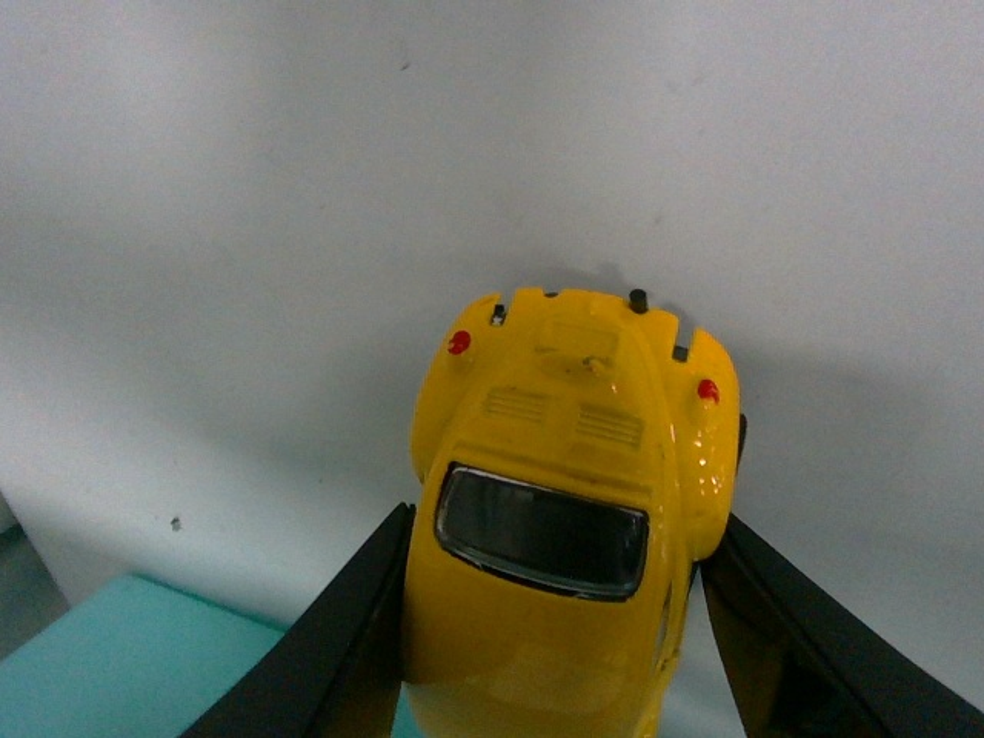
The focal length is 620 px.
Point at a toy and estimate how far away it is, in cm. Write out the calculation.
Location: (575, 437)
Edges: (420, 509), (724, 522)
Size in pixels = sqrt((724 - 420)**2 + (522 - 509)**2) = 304 px
Real size ~ 3.9 cm
Distance = focal length * real size / size in pixels = 620 * 3.9 / 304 = 8.0 cm
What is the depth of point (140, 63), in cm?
10.8
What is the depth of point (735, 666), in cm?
8.2
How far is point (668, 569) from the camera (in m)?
0.074
